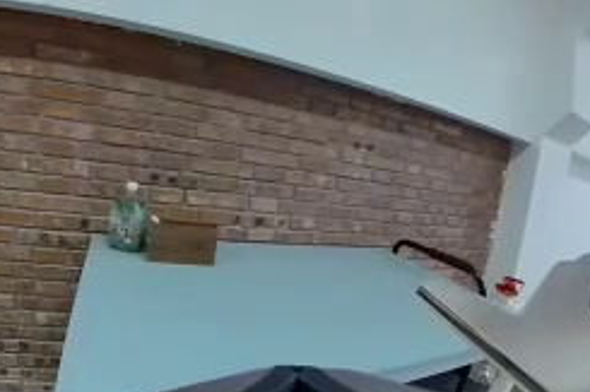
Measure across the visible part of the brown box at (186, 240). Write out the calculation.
Real span ≈ 18.7 cm
Endpoints: (148, 240), (215, 240)
Span in pixels = 215 − 148 = 67 px
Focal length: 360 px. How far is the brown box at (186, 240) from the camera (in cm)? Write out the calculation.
Depth = focal length × real span ÷ span in pixels = 360 × 18.7 ÷ 67 = 100.5 cm
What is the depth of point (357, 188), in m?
1.513
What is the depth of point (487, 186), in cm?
190.1
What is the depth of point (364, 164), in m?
1.511
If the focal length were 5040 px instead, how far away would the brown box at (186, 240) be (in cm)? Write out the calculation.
Depth = focal length × real span ÷ span in pixels = 5040 × 18.7 ÷ 67 = 1406.7 cm
